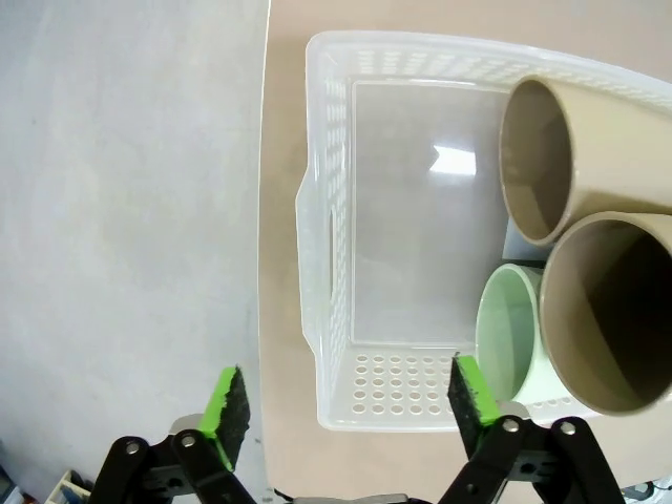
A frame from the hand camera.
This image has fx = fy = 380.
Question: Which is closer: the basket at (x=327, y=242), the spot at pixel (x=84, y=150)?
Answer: basket at (x=327, y=242)

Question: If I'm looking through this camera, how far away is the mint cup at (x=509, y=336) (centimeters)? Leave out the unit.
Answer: 23.6

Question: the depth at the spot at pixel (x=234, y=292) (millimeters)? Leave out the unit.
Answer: 1116

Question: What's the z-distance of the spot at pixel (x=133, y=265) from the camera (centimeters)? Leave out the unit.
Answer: 112.6

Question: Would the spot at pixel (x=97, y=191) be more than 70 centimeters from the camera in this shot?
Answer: Yes.

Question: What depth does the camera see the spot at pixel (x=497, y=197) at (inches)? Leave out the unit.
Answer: 8.9

